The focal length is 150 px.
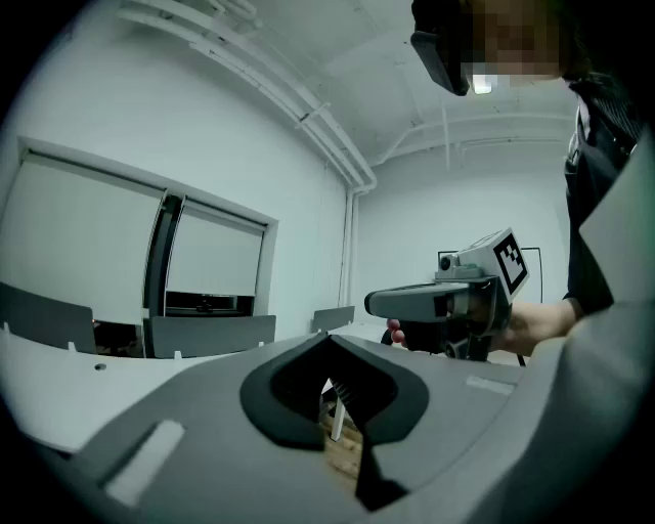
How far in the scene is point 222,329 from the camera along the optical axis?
76.4 centimetres

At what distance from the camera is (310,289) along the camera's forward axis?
5.026 feet

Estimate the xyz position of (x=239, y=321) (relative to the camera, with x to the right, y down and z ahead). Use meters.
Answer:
(-0.556, 0.387, 0.860)

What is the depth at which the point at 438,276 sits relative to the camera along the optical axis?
18.1cm

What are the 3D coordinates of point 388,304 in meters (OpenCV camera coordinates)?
(0.058, 0.042, 0.139)

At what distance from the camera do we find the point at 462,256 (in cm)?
15.8

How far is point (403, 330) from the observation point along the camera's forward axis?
0.180m

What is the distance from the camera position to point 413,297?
0.130m

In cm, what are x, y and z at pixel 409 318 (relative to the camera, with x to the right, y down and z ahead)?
(7.6, 5.4, 12.9)

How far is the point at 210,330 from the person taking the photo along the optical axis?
2.305 ft

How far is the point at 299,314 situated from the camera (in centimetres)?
141.1

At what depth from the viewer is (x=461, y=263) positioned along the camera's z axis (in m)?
0.156
